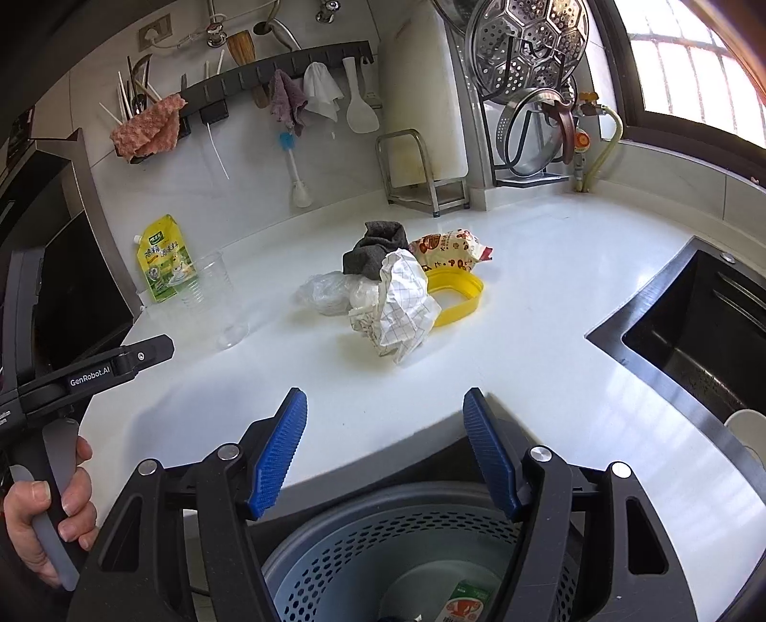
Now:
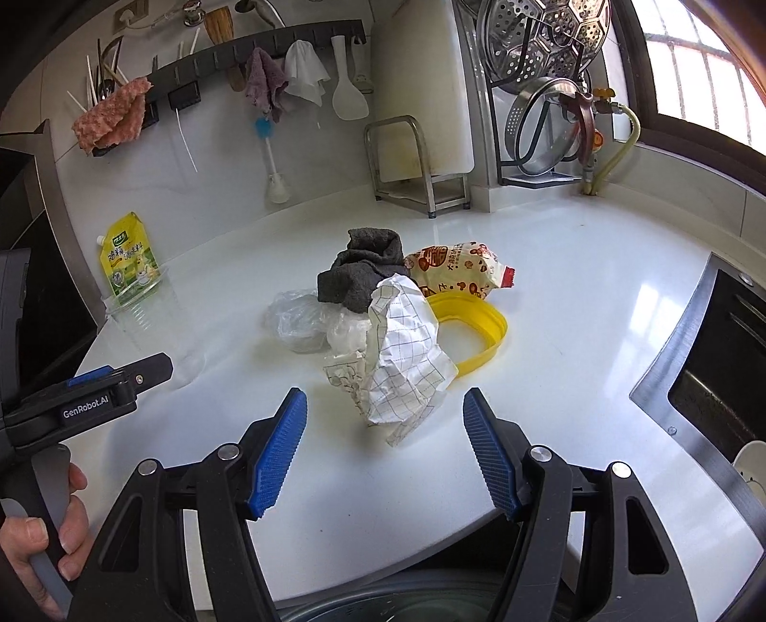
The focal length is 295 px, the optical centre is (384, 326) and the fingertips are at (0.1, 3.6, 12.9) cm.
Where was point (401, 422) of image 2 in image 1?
[403, 342]
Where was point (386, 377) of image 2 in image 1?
[391, 310]
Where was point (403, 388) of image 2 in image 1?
[403, 319]
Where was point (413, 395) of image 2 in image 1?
[411, 326]
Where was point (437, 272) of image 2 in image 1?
[433, 253]
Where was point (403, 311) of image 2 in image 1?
[403, 270]
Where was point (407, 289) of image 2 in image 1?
[406, 257]
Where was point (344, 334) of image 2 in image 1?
[363, 296]
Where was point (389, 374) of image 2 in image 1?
[393, 308]
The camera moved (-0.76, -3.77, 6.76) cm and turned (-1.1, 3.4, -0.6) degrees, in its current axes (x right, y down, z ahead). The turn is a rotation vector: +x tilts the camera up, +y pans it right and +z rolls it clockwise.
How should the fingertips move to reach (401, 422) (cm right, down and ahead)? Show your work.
In image 1: (403, 342)
Lens distortion: small
Without the rotation = (403, 342) rotated by (1.1, -3.4, 0.6) degrees = (385, 336)
Disparity in y = 336 − 422 = -86 px
Pixels from centre = 336 − 326 = 10 px
Depth = (focal length × move down − pixels from centre × move ahead) / disparity = (295 × (-3.77) − 10 × 6.76) / (-86) = (-1112.15 − 67.6) / (-86) = -1179.75 / (-86) = 13.7 cm
Right of the camera = (x − centre x) × depth / focal length = (401 − 384) × 13.7 / 295 = 0.8 cm
Down from the camera = (y − centre y) × depth / focal length = (422 − 326) × 13.7 / 295 = 4.5 cm
Offset = (right, down, depth) − fingertips = (0.8, 4.5, 13.7) − (0.1, 3.6, 12.9) = (0.7, 0.9, 0.8) cm
Between the fingers? maybe
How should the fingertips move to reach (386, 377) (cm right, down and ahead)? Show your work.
In image 1: (391, 310)
Lens distortion: small
Without the rotation = (391, 310) rotated by (1.1, -3.4, 0.6) degrees = (374, 304)
Disparity in y = 304 − 377 = -73 px
Pixels from centre = 304 − 326 = -22 px
Depth = (focal length × move down − pixels from centre × move ahead) / disparity = (295 × (-3.77) − (-22) × 6.76) / (-73) = (-1112.15 − (-148.72)) / (-73) = -963.43 / (-73) = 13.2 cm
Right of the camera = (x − centre x) × depth / focal length = (386 − 384) × 13.2 / 295 = 0.1 cm
Down from the camera = (y − centre y) × depth / focal length = (377 − 326) × 13.2 / 295 = 2.3 cm
Offset = (right, down, depth) − fingertips = (0.1, 2.3, 13.2) − (0.1, 3.6, 12.9) = (0.0, -1.3, 0.3) cm
Between the fingers? maybe
